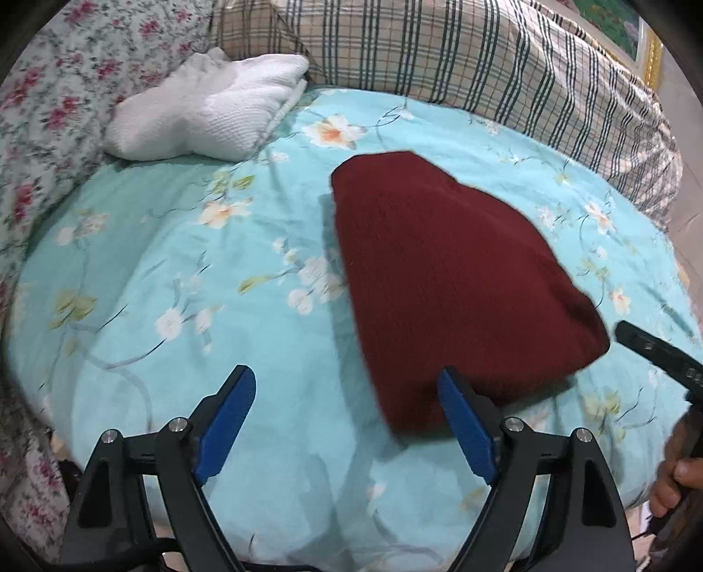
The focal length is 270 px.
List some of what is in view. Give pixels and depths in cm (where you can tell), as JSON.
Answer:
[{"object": "dark red knitted sweater", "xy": [447, 281], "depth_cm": 16.8}, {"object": "light blue flowered bed cover", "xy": [184, 263], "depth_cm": 22.6}, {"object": "folded white knitted garment", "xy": [211, 115], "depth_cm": 29.0}, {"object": "plaid quilt", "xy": [483, 66]}]

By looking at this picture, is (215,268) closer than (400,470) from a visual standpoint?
No

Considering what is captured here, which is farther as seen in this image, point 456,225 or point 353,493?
point 456,225

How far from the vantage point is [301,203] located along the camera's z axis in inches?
11.43

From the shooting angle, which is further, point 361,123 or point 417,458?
point 361,123

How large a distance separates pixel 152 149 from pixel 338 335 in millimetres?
413

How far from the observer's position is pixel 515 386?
14.2 centimetres

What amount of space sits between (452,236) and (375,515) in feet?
0.685

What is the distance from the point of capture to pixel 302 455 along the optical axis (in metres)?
0.155

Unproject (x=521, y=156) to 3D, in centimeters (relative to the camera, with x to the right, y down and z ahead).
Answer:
(37.2, -29.6, 43.2)

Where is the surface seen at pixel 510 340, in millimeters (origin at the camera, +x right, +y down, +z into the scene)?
(105, 29, 149)

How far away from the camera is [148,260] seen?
0.719 feet

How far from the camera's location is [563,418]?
0.172m

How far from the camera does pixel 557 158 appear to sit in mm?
431

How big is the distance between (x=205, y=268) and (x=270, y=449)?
0.168 metres

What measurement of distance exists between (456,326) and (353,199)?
0.470 feet

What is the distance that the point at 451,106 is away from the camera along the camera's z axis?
44.7 centimetres

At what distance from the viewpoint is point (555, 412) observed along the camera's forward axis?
0.574ft
